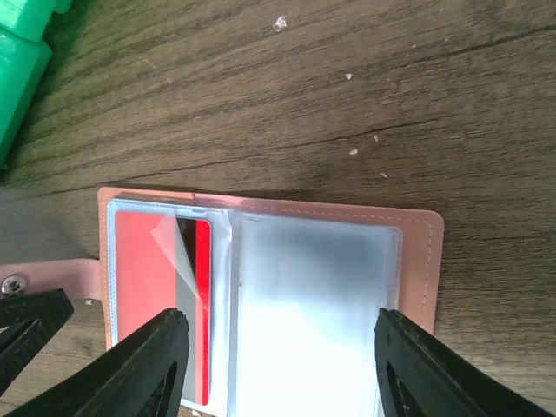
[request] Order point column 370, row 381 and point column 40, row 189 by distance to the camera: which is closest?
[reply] Point column 370, row 381
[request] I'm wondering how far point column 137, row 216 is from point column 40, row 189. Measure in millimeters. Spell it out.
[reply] Eighty-six millimetres
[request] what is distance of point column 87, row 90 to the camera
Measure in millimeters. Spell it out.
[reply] One hundred seventy-five millimetres
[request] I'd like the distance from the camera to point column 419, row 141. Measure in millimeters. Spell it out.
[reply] One hundred sixteen millimetres
